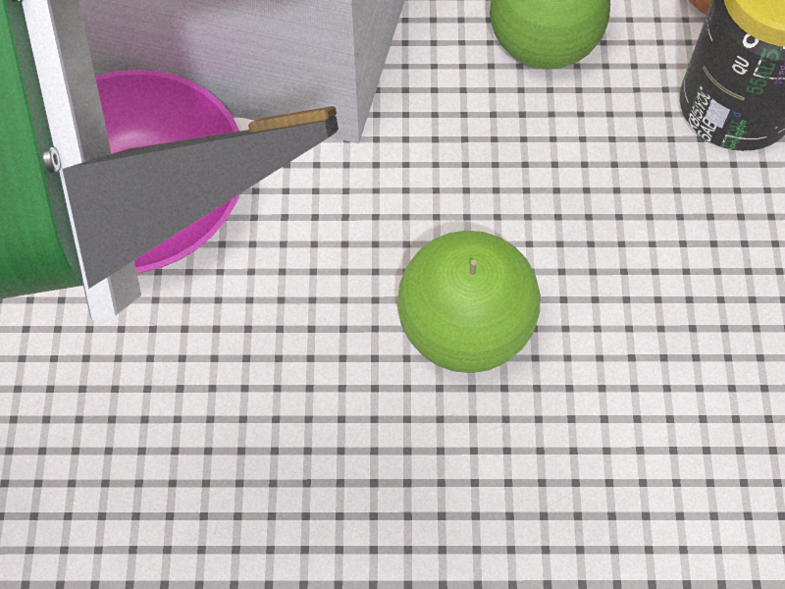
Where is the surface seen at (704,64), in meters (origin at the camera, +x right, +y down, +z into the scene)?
(0.156, -0.116, 0.612)

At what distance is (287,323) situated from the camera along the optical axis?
61.0 centimetres

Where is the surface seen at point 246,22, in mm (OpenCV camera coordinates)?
(-70, -130, 582)

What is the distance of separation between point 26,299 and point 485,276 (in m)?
0.236

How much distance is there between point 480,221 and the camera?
2.082 feet

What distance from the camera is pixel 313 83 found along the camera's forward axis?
24.20 inches

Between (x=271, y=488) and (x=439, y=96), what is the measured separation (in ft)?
0.772

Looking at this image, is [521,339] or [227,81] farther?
[227,81]

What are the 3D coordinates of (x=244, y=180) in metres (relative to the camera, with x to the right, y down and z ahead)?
(-0.030, -0.023, 0.244)

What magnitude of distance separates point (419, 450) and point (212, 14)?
9.09 inches

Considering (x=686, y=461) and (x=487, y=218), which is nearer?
(x=686, y=461)

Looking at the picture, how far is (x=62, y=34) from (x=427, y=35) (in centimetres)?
45.5

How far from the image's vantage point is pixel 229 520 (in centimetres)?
56.8

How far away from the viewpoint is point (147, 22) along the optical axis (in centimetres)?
60.4

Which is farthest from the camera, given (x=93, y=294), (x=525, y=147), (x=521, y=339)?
(x=525, y=147)

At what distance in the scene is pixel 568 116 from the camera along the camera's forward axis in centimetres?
66.2

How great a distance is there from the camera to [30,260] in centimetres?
24.7

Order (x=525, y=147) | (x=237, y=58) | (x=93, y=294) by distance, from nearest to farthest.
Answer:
(x=93, y=294), (x=237, y=58), (x=525, y=147)

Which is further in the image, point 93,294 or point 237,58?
point 237,58

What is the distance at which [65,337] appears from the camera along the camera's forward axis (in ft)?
1.993

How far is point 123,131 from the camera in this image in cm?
65.0

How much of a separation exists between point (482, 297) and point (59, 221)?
1.054ft

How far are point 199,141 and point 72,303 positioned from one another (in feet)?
1.268
